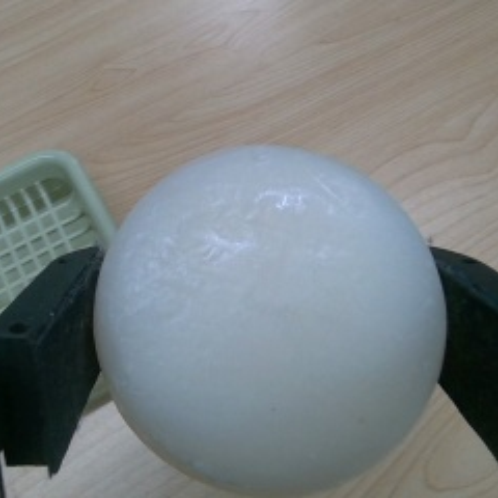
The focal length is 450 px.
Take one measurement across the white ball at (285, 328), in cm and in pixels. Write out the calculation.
Physical size ~ 6.0 cm
Endpoints: (114, 243), (426, 399)
Apparent size = sqrt((426 - 114)**2 + (399 - 243)**2) = 349 px
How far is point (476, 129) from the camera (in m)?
0.266
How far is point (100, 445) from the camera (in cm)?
20.5
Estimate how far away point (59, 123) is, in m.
0.281
